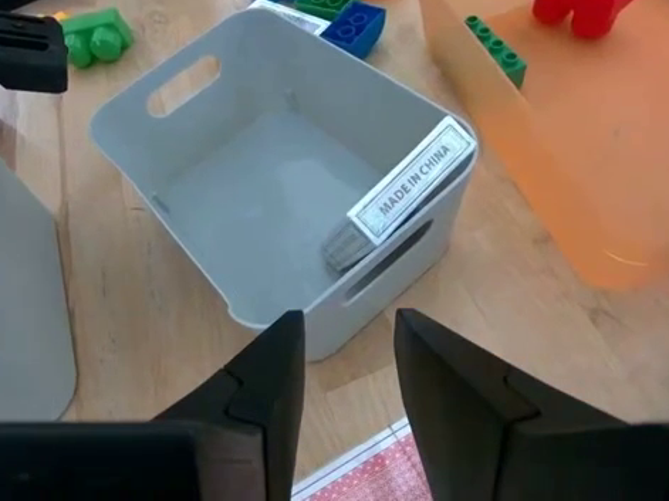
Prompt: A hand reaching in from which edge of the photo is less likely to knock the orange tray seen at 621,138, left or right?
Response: left

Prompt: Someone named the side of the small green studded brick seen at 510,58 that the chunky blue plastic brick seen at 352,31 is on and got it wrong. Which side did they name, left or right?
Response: right

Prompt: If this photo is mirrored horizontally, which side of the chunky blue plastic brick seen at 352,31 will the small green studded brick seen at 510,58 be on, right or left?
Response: left

